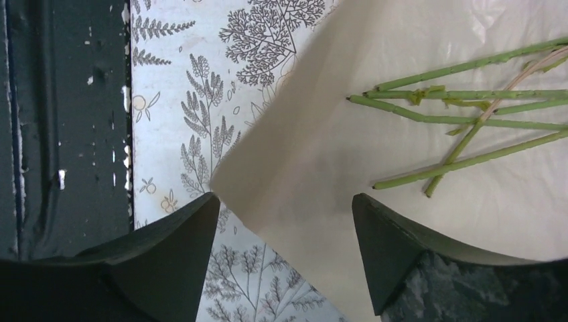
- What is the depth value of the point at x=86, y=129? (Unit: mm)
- 169 millimeters
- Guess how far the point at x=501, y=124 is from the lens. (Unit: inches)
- 8.1 inches
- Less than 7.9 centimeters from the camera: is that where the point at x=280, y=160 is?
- no
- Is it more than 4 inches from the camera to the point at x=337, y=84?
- yes
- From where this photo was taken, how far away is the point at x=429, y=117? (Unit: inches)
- 7.8 inches
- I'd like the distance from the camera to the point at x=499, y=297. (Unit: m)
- 0.051 meters
